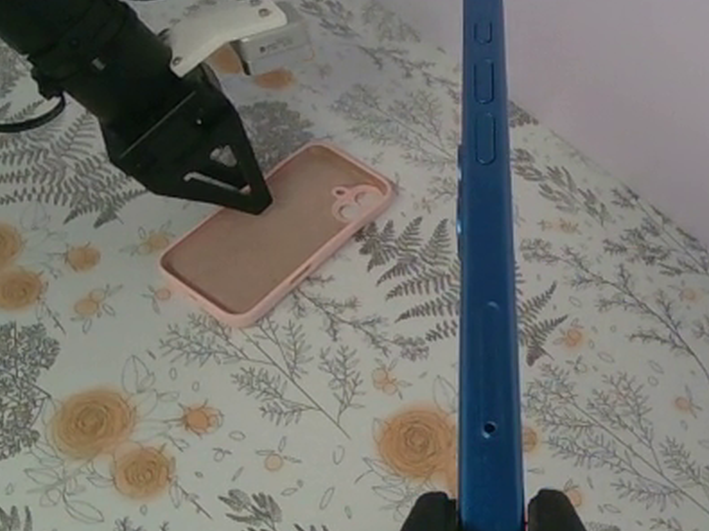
The image puts point <218, 137> at a depth of 46.6 centimetres.
Between the blue phone case @ <485, 243> and the pink case @ <271, 228>, the one closer to the camera is the blue phone case.
The distance between the lens and point <198, 356> is 46.2 centimetres.
The z-distance from the camera to point <40, 253> is 50.7 centimetres.
The distance from the camera to point <514, 474> is 8.5 centimetres.
The image puts point <298, 521> at a depth of 40.0 centimetres.
